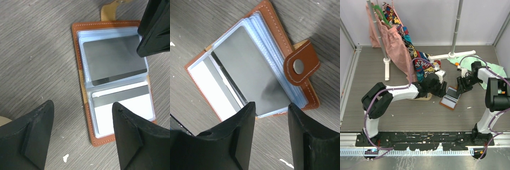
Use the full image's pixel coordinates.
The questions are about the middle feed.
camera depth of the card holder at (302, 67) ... 11.5 cm
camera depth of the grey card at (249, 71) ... 15.1 cm
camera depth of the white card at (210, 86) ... 20.5 cm
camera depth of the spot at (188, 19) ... 18.7 cm
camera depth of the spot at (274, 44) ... 12.9 cm
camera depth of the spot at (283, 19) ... 12.3 cm
